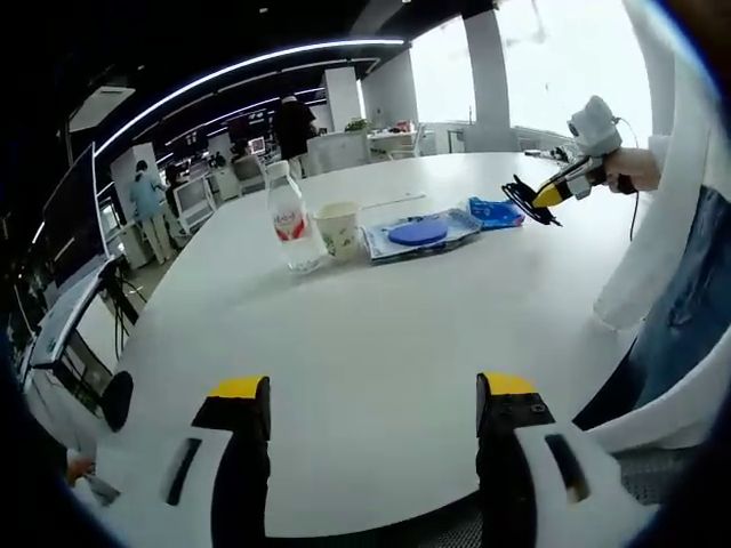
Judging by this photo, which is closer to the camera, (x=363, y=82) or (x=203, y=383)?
(x=203, y=383)

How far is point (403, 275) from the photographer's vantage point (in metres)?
0.34

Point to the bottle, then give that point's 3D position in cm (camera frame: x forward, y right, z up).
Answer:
[289,217], at (32.1, -11.8, 7.6)

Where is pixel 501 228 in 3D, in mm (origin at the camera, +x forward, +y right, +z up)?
(419, 252, 83)

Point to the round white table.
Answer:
[377, 332]

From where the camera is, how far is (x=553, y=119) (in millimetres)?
1537

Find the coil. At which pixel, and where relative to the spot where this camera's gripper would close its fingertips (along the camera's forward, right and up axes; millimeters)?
(529, 201), offset (176, 241, 157)

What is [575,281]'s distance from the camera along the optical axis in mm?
267

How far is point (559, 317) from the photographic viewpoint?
226 mm

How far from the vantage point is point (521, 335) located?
22.3 cm

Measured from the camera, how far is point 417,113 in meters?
3.96

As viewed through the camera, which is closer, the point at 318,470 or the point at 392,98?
the point at 318,470

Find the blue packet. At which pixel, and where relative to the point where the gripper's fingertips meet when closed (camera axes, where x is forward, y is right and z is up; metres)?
(493, 211), offset (0.320, 0.253, 0.174)

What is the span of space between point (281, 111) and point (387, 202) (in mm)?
2489

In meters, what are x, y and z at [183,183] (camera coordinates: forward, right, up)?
(2.031, -2.228, 1.036)

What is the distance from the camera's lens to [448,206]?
0.54 m

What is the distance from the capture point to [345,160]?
164.1 centimetres

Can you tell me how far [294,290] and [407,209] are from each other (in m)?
0.33

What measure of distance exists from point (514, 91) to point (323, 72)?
16.192 feet

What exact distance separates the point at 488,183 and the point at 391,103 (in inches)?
212.90

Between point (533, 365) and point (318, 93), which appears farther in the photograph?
point (318, 93)
